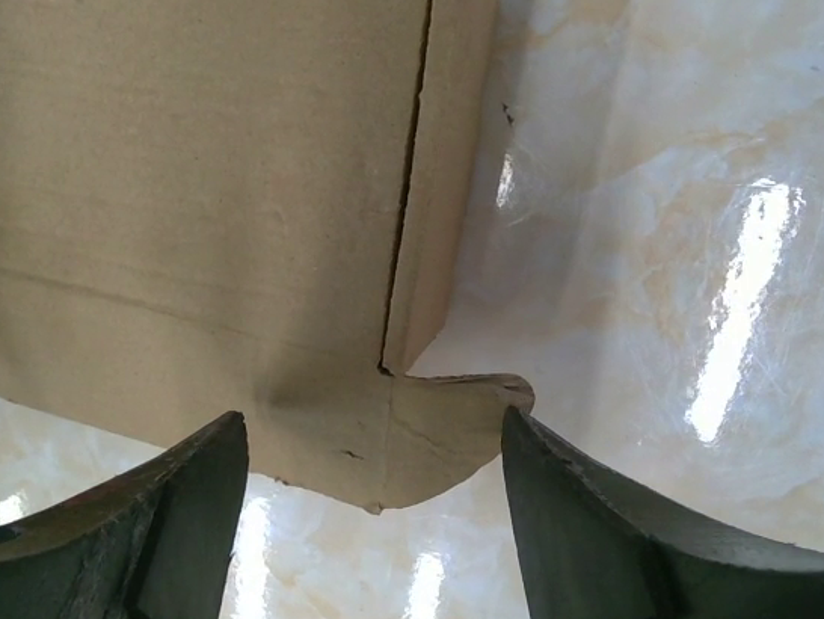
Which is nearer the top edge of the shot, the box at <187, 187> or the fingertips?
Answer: The box at <187, 187> is nearer the top of the shot than the fingertips.
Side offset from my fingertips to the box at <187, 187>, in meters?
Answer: Roughly 0.044 meters to the left for the box at <187, 187>.
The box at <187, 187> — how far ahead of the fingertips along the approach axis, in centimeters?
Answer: Roughly 3.7 centimeters ahead of the tips.
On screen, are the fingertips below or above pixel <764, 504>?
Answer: The fingertips appear above pixel <764, 504> in the photo.
